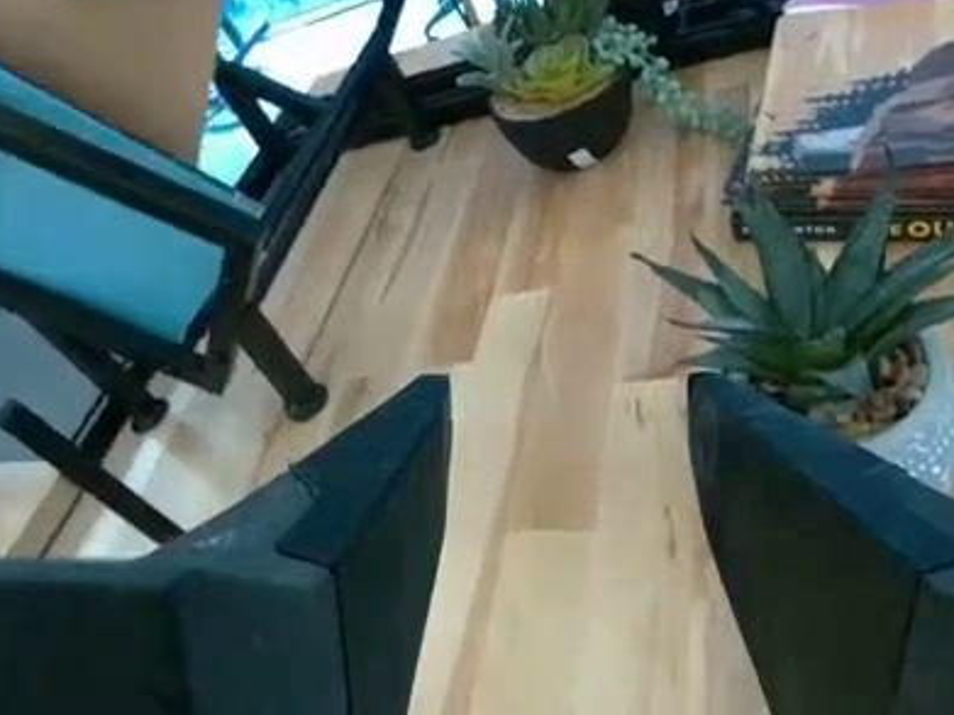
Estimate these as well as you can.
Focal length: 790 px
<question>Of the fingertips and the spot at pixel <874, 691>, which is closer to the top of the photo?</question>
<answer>the fingertips</answer>
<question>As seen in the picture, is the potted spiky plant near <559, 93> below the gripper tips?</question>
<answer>no</answer>
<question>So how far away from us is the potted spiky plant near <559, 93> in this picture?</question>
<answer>0.532 m</answer>
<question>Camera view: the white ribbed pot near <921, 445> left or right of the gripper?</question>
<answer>right</answer>
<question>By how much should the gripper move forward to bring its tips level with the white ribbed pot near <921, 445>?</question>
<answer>0.155 m</answer>
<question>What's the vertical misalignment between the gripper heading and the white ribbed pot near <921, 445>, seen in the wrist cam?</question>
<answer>down: 0.099 m</answer>
